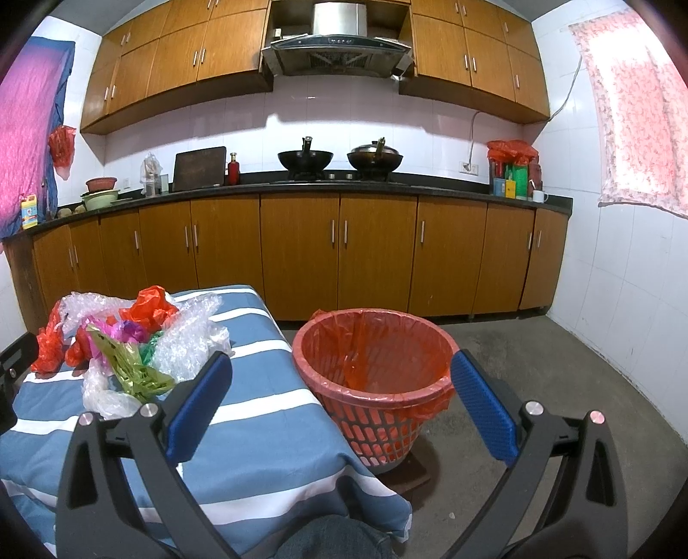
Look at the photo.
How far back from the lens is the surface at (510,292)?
about 141 cm
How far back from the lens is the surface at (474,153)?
about 165 cm
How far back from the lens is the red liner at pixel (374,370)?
about 57 cm
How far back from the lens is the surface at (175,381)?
about 25 cm
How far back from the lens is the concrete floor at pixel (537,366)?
about 102 cm
